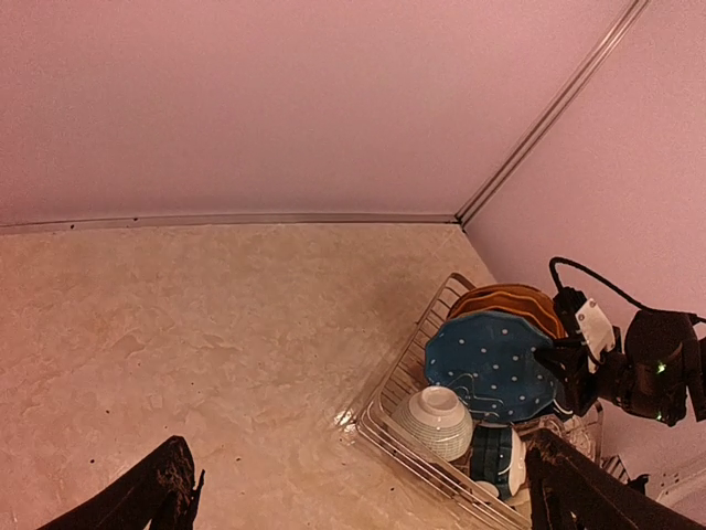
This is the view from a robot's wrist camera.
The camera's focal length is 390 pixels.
> For this image, determine the depth of point (588, 262). (Unit: centimetres) Leave out the unit.
76.2
> How far back from the lens is point (86, 181), in centimetres? Leave out the unit.
45.6
> Check: point (131, 165) nearer than 100 centimetres to camera? Yes or no?
yes
> Answer this for the image: point (225, 135) closer to the camera than point (218, 502)? Yes or no?
no
> Could you work out the distance between point (131, 165) and point (148, 114), in centimetres? Leave out the unit.
8.7
> Find the difference in distance from the camera, point (646, 23) versus point (148, 114). (Unit: centimetres) Leave out the unit.
13.1
